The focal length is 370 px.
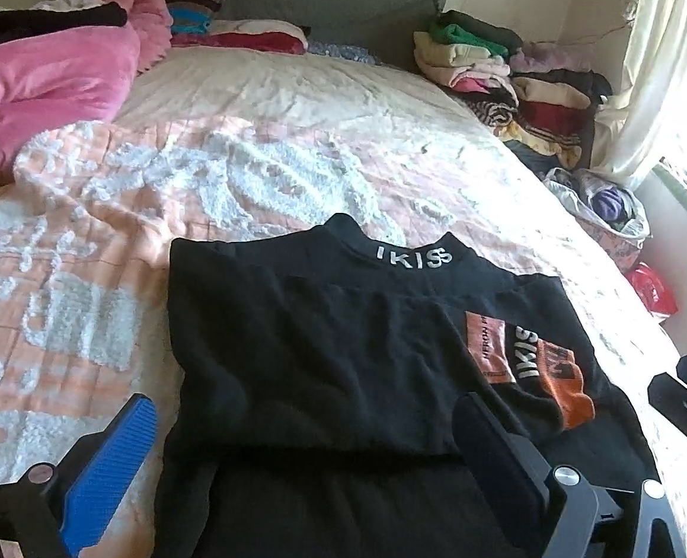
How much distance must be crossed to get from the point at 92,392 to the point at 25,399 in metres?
0.050

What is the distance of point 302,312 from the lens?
247mm

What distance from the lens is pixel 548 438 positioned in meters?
0.228

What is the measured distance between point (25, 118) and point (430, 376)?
1.879 feet

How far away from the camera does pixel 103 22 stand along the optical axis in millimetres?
506

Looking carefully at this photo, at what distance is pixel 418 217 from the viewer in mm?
445

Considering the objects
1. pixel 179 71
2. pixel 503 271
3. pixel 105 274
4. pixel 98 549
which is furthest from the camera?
pixel 179 71

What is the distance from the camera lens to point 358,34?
1600 millimetres

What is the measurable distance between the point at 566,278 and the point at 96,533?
54.4cm

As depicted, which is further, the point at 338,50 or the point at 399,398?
the point at 338,50

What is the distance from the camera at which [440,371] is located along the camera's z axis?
0.807 ft

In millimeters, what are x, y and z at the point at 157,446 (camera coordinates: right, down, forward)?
(-102, 93, 169)

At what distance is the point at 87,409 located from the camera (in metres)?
0.168

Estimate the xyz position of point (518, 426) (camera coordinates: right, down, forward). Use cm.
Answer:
(12.6, 10.0, 22.2)

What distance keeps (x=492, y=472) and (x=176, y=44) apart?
5.540ft

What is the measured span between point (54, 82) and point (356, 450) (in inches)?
24.49

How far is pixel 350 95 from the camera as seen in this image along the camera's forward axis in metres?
0.914

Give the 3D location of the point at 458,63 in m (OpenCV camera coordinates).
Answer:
(0.531, -0.948, 1.361)

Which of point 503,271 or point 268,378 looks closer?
point 268,378

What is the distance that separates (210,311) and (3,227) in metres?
0.270

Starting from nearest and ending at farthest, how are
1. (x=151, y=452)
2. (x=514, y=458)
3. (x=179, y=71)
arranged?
1. (x=514, y=458)
2. (x=151, y=452)
3. (x=179, y=71)

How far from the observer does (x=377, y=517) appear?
16.3 cm

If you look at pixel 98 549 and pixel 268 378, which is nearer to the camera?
pixel 98 549
